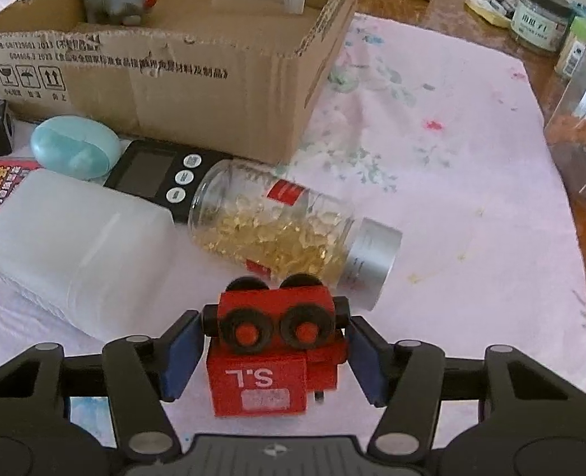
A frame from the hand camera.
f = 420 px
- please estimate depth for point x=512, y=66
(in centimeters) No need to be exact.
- 38 cm
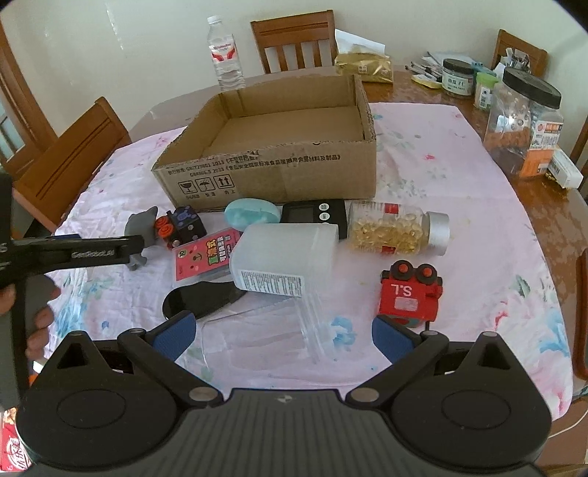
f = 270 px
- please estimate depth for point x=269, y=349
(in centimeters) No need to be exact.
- 22 cm
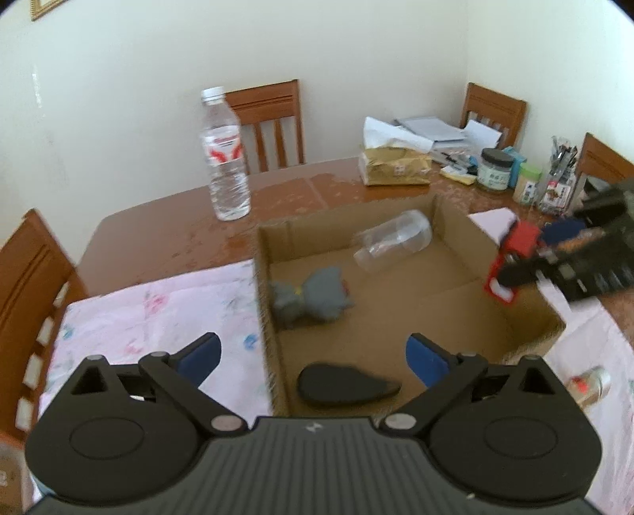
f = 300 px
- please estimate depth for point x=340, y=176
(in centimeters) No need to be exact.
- 58 cm
